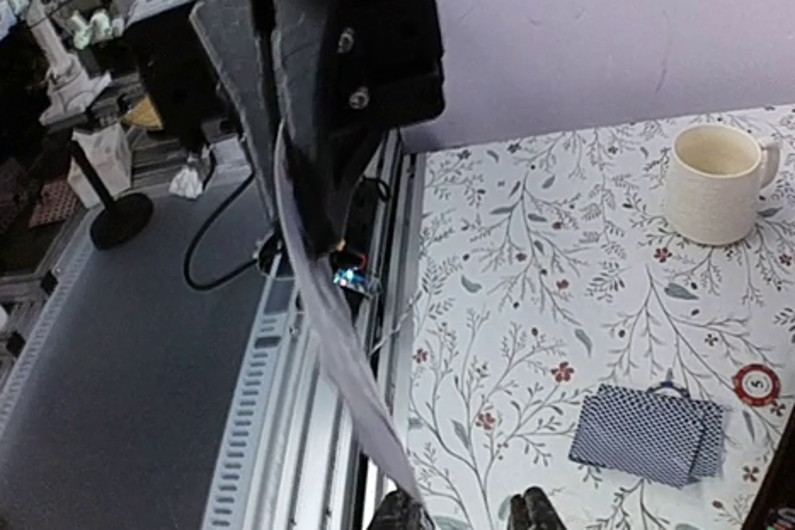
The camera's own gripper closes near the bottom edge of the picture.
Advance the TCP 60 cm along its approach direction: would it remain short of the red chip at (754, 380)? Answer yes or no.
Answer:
no
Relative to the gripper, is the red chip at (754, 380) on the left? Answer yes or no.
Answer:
no
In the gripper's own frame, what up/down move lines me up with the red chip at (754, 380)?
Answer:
down: 21.4 cm
